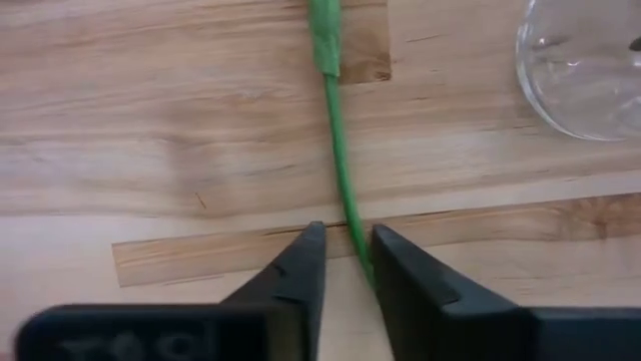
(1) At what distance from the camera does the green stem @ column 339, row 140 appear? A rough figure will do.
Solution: 4 inches
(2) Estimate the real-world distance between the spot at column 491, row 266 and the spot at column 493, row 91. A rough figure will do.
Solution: 2 inches
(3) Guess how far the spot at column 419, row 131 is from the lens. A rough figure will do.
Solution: 4 inches
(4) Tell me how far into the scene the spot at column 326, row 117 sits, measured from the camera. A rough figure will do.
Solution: 4 inches
